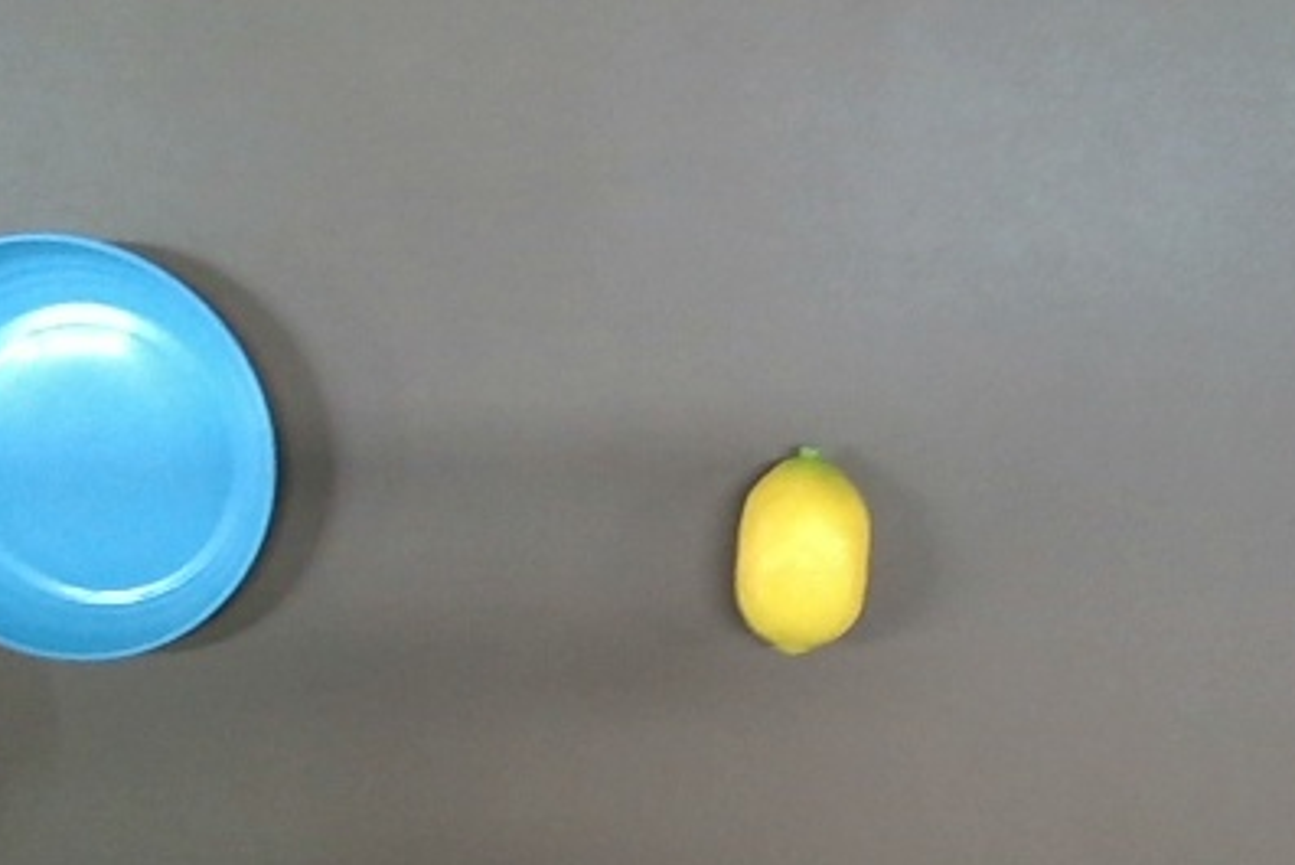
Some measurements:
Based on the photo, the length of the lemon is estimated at 90 mm.
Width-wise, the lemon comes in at 58 mm.
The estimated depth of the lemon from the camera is 537 mm.
